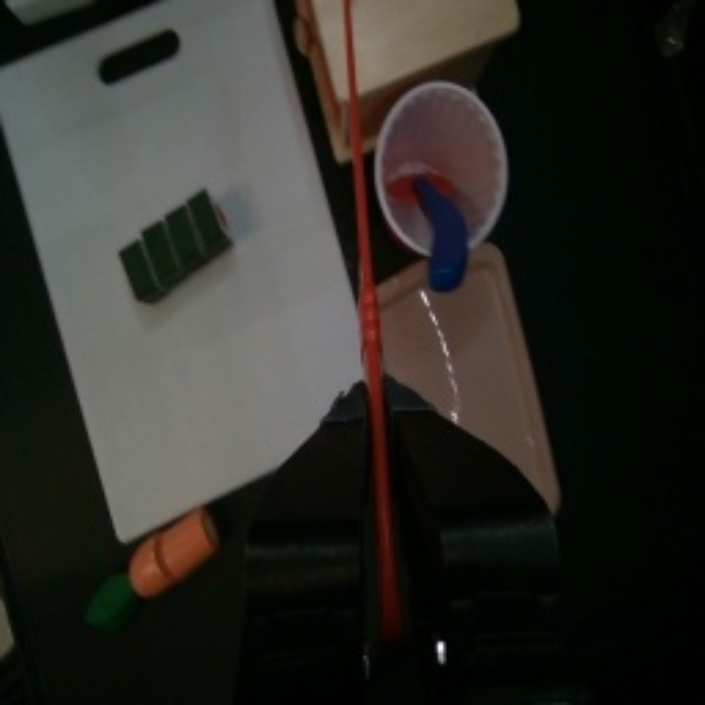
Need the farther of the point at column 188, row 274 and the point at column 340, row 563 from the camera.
the point at column 188, row 274
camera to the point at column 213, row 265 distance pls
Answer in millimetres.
431 mm
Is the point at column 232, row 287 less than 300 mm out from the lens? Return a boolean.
false
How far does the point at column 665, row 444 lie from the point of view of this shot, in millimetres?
412 mm
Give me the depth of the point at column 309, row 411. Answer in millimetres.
420 mm
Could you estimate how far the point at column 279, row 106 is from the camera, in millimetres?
446 mm
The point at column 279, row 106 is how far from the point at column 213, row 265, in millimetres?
143 mm
